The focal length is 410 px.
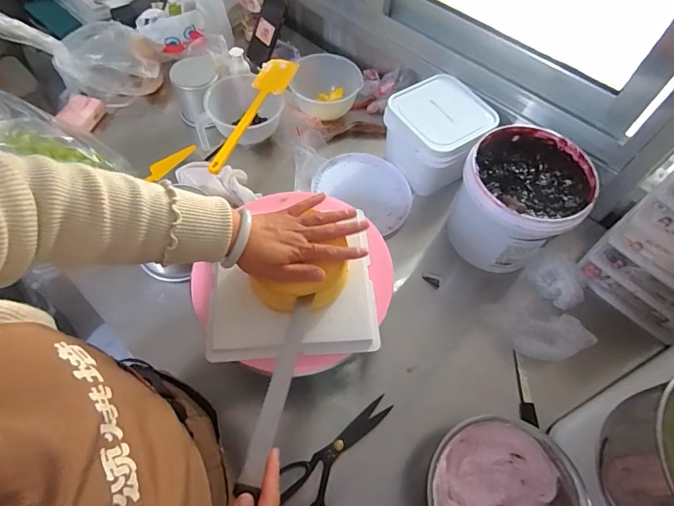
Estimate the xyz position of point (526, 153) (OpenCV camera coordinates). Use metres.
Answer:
(0.322, -0.168, 0.699)

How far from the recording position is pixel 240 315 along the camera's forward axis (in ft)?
1.866

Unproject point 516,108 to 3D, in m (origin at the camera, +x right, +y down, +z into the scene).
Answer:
(0.365, -0.293, 0.837)

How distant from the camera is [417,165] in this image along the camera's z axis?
0.833 meters

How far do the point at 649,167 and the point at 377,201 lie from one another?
47.1 cm

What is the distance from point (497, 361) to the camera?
0.705m

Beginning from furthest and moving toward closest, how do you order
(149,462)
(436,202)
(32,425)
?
1. (436,202)
2. (149,462)
3. (32,425)

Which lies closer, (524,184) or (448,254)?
(524,184)

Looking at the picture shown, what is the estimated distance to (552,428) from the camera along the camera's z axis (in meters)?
0.622

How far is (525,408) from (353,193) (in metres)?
0.485

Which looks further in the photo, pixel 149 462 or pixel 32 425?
pixel 149 462

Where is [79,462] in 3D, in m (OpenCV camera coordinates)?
(-0.149, 0.121, 0.238)

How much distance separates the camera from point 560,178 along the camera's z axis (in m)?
0.671

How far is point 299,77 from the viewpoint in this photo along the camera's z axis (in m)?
0.914

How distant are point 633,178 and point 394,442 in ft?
2.044

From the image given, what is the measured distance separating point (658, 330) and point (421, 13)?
750 millimetres

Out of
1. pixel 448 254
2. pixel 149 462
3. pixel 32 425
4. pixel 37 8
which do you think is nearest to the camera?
pixel 32 425

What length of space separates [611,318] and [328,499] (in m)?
0.604

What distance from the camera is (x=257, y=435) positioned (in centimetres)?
44.7

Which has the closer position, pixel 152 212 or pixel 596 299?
pixel 152 212

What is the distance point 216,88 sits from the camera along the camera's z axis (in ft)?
2.811

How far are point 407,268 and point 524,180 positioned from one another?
0.244 meters

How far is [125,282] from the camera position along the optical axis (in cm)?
70.1
